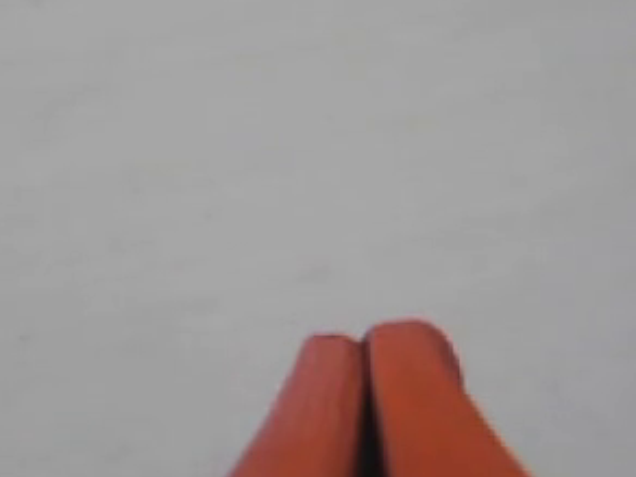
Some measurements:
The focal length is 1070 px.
the spot at pixel (x=584, y=467) z-depth:
30.9 cm
greater camera distance (the spot at pixel (x=449, y=297), the spot at pixel (x=33, y=184)):
the spot at pixel (x=33, y=184)
lens-to-spot at pixel (x=138, y=205) distance:
41.3 cm
